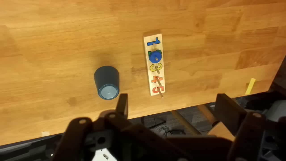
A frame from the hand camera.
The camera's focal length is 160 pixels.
**Measure the width of the dark blue-grey cup at (107, 78) from the image.
(A) 12.5 cm
(B) 2.0 cm
(C) 3.7 cm
(D) 6.8 cm**
(D)

**How wide does the hand have to open to take the platform at (153, 73)?
(A) 28.3 cm
(B) 9.4 cm
(C) 5.4 cm
(D) 16.3 cm**
(C)

